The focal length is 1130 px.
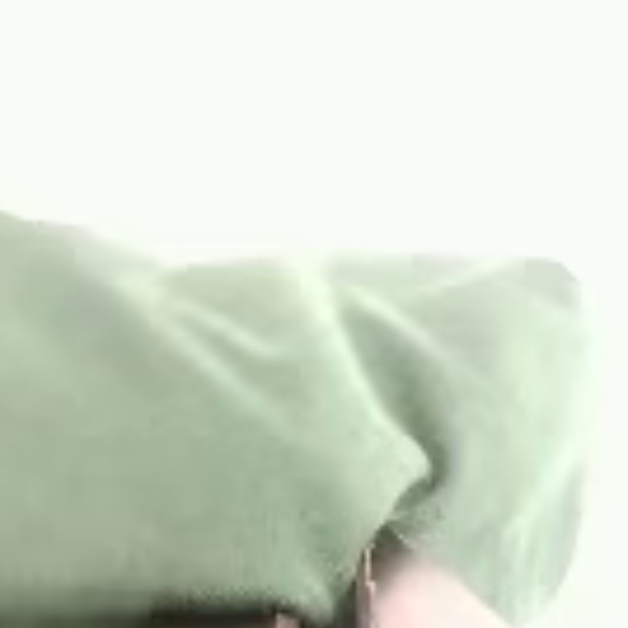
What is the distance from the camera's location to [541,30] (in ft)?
1.53

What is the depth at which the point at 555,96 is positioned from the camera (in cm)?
46.7

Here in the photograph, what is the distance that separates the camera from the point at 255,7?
0.43 metres

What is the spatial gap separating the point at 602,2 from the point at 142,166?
0.690 ft

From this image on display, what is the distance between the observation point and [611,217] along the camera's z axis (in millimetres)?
470

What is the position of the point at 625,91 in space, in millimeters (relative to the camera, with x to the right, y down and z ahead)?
(132, -94, 479)

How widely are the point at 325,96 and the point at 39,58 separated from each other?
4.16 inches

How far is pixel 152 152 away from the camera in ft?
1.34

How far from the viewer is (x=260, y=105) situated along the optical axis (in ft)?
1.39

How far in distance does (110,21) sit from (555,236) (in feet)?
0.63

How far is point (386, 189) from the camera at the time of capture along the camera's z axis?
0.44 m

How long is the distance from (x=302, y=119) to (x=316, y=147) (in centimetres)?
1.2

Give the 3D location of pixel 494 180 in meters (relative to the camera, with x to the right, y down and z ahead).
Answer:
(0.072, -0.053, 0.453)

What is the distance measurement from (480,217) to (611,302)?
0.07m

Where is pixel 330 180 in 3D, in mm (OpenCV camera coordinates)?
(6, -50, 430)

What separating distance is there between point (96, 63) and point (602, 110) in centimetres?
20.9

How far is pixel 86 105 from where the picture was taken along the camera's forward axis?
402 mm

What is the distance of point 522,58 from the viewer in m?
0.46
